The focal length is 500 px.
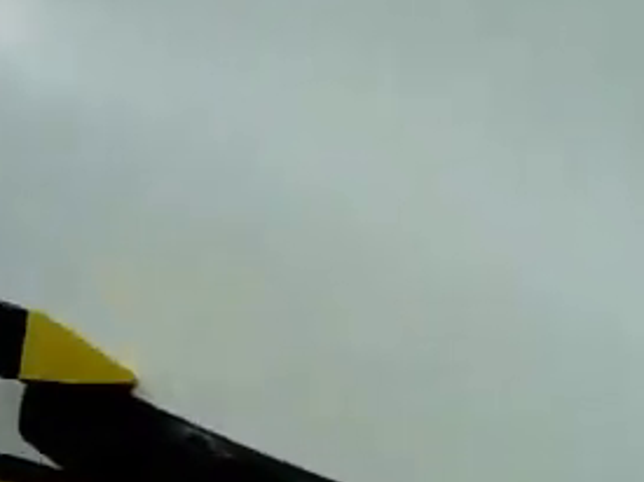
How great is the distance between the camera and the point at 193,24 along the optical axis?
0.711 feet

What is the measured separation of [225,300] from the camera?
0.531ft

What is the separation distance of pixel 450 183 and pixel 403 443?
0.080 metres

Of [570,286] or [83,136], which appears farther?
[83,136]

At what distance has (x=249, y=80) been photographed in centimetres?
19.2

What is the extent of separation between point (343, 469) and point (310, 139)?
110 mm

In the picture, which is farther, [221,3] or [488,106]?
[221,3]

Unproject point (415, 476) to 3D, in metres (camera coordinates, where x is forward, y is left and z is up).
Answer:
(0.126, -0.026, -0.066)

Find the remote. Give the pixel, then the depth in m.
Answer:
(204,473), 0.134 m

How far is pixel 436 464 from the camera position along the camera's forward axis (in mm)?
125

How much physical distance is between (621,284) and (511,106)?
0.069m

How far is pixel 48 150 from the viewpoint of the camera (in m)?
0.223

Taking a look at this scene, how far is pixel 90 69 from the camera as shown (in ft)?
0.766

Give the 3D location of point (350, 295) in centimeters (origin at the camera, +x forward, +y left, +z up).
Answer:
(14.9, -0.9, -1.7)

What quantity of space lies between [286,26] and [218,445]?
0.539 feet

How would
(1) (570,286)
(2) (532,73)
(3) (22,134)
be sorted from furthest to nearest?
(3) (22,134) → (2) (532,73) → (1) (570,286)

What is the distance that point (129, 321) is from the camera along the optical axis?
17.2cm

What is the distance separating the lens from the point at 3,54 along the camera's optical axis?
28.6 cm
